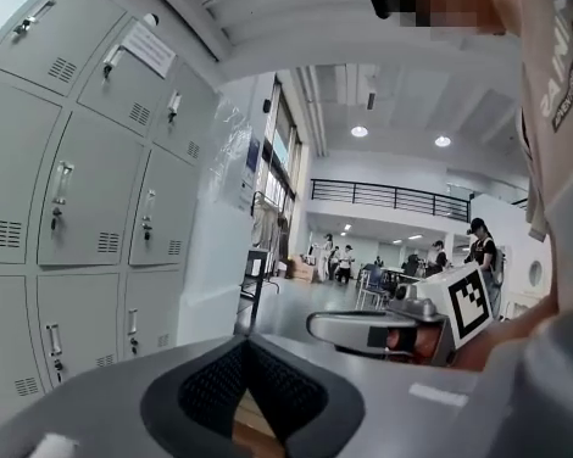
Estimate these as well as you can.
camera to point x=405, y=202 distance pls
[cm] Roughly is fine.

approx. 456 centimeters

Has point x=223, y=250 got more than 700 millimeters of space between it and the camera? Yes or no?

yes

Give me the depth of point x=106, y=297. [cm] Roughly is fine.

approx. 38 centimeters

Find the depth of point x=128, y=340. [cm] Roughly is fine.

approx. 46 centimeters

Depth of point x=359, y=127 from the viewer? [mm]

approx. 4540 millimeters

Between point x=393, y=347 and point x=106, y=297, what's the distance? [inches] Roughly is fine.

approx. 28 inches

